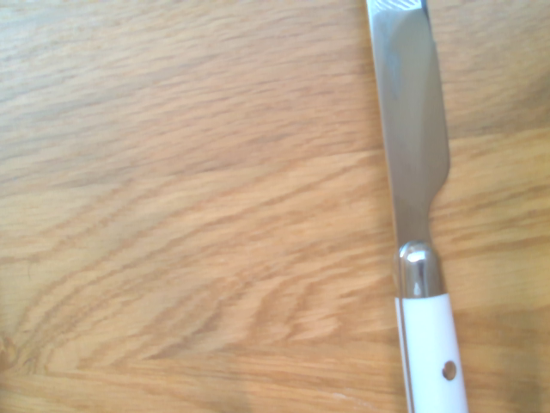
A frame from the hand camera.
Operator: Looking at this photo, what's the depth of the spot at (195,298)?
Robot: about 14.3 cm
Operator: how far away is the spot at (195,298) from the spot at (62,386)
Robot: about 4.3 cm
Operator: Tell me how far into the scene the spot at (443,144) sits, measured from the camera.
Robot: about 14.2 cm
